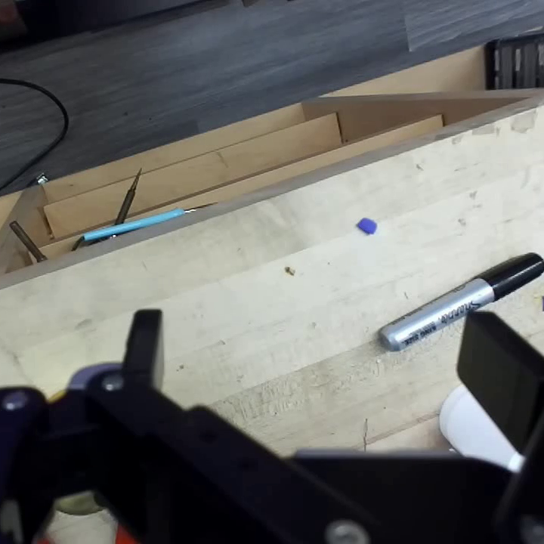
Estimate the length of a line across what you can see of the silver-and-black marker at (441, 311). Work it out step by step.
True size ≈ 14.2 cm
Opposite edges: (381, 343), (542, 258)
Size in pixels = √((542 - 381)² + (343 - 258)²) = 182 px
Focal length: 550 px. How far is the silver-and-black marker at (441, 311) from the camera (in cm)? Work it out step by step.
Distance = focal length · true size / size in pixels = 550 · 14.2 / 182 = 42.9 cm
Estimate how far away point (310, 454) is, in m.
0.10
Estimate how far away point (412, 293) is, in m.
0.43
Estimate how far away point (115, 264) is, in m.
0.37
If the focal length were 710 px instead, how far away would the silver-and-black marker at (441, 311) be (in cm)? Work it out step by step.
Distance = focal length · true size / size in pixels = 710 · 14.2 / 182 = 55.4 cm
